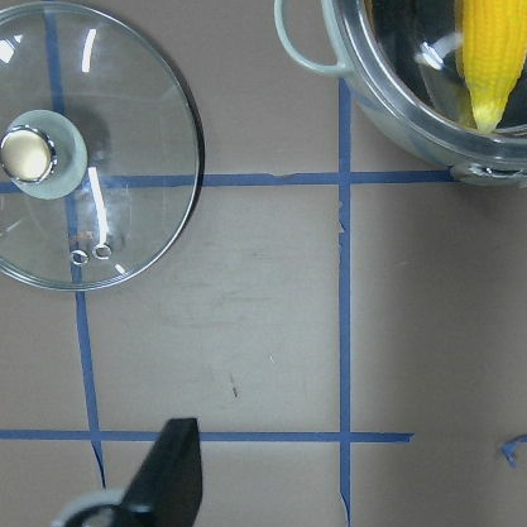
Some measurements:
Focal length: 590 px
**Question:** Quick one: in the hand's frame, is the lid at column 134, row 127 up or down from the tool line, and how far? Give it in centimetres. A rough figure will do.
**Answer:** up by 10 centimetres

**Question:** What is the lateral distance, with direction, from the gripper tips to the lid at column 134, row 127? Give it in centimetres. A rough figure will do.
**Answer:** left by 19 centimetres

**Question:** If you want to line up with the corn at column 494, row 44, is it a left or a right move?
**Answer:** right

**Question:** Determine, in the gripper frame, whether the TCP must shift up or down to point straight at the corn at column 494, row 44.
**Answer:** up

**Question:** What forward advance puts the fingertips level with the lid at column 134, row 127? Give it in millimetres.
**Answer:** 362 millimetres

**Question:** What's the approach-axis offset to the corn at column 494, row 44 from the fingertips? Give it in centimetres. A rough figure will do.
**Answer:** 26 centimetres

